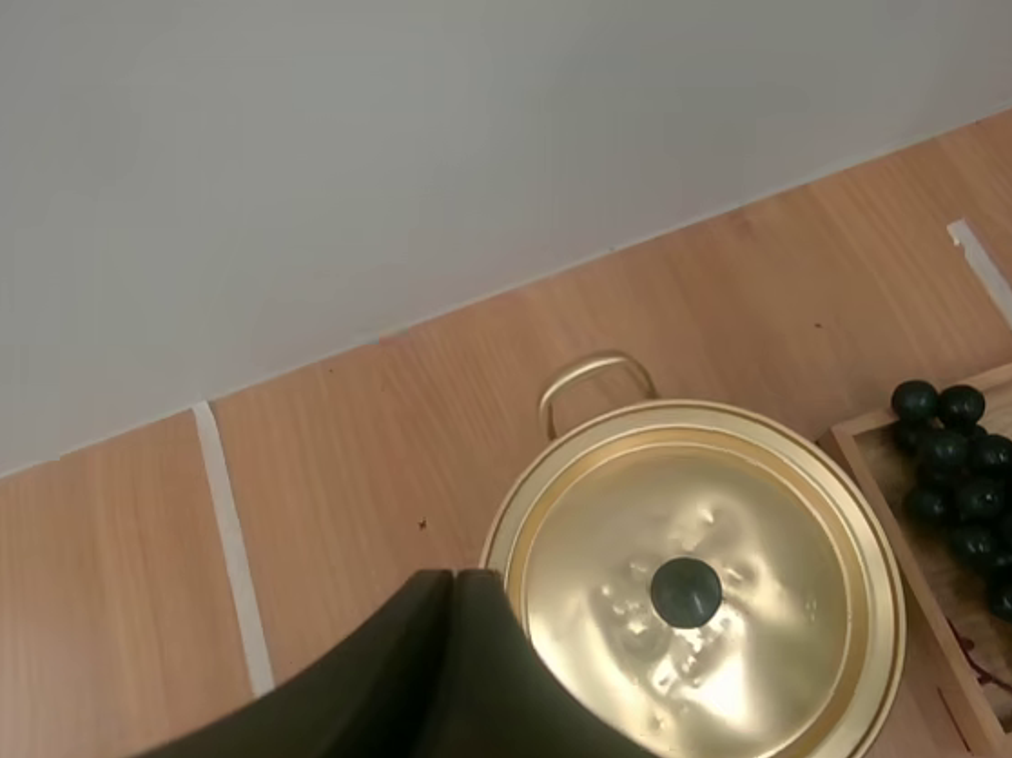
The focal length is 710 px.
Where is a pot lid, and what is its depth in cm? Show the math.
Location: (697, 590)
Opposite edges: (554, 443), (875, 734)
Span in the image = sqrt((875 - 554)^2 + (734 - 443)^2) = 433 px
Actual span: about 17.1 cm
Depth = focal length * actual span / span in the image = 710 * 17.1 / 433 = 28.0 cm
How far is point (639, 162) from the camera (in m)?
0.356
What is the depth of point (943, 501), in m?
0.326
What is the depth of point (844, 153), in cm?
41.3
